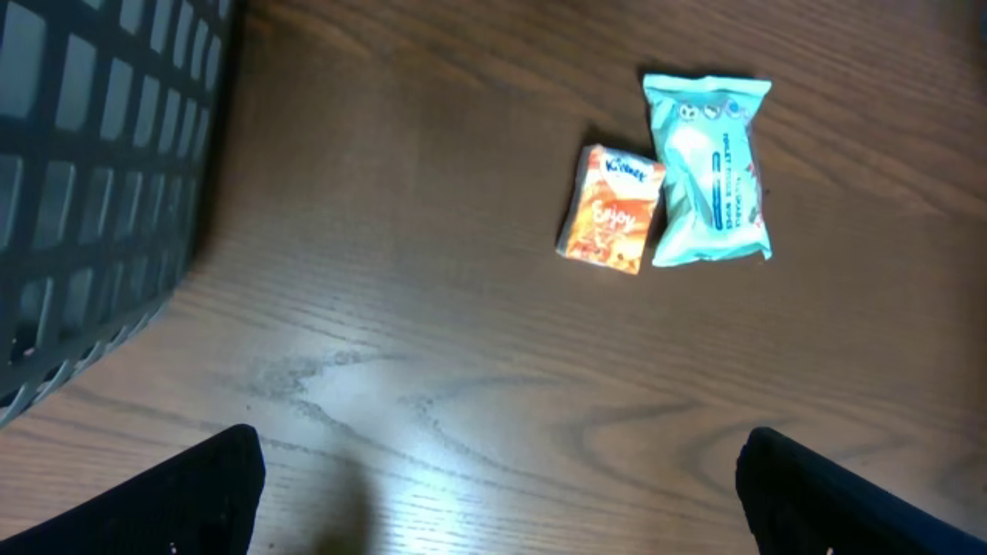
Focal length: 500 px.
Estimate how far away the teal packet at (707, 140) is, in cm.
32.4
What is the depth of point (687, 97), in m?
0.316
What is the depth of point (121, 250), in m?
0.191
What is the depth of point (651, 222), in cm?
34.9
